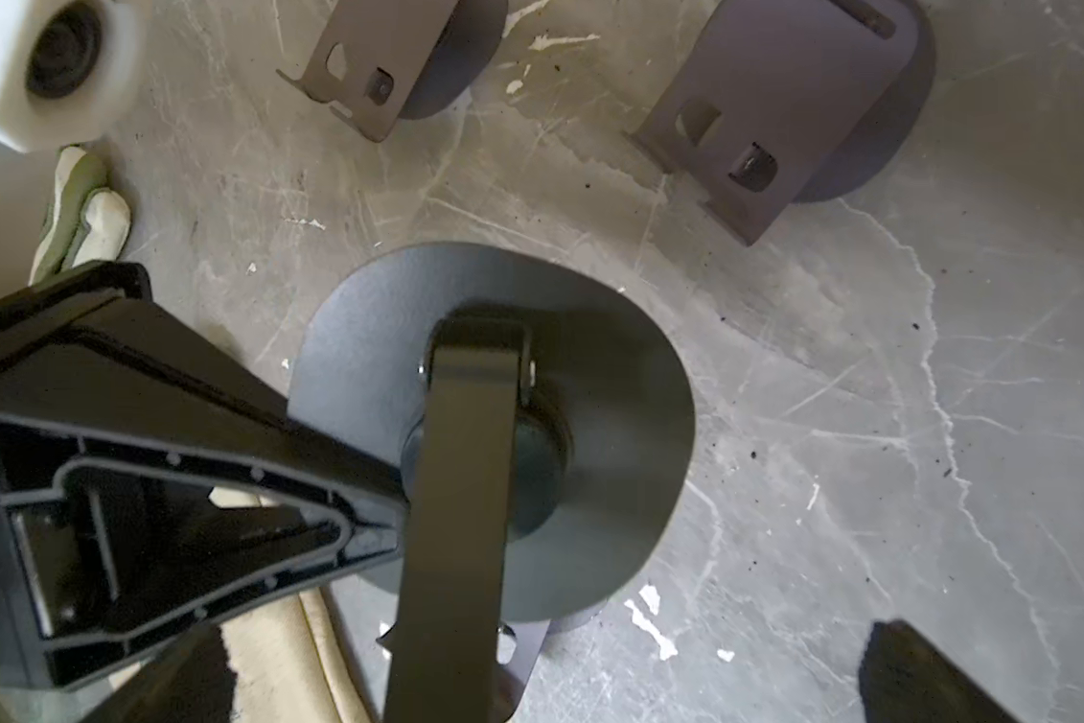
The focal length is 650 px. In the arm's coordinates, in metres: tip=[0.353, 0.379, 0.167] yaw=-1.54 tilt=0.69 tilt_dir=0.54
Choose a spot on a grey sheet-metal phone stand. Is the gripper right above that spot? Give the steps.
Grey sheet-metal phone stand: pixel (793, 102)
Spot straight below the gripper: (538, 660)
Error right in the picture ≈ 0.039 m
Error up in the picture ≈ 0.124 m
Picture right, in the arm's axes = (cos(yaw), sin(yaw)) = (cos(-1.54), sin(-1.54)) = (0.031, -1.000)
Picture up, in the arm's axes = (-sin(yaw), cos(yaw)) = (1.000, 0.031)
Move = error right * picture right + error up * picture up = 0.039 * (0.031, -1.000) + 0.124 * (1.000, 0.031) = (0.125, -0.035) m
Target = tip + move = (0.353, 0.379) + (0.125, -0.035) = (0.478, 0.344) m
Length of the move = sqrt(0.125^2 + (-0.035)^2) = 0.130 m
Lined up (within 0.02 m)? 0.130 >= 0.02, so no
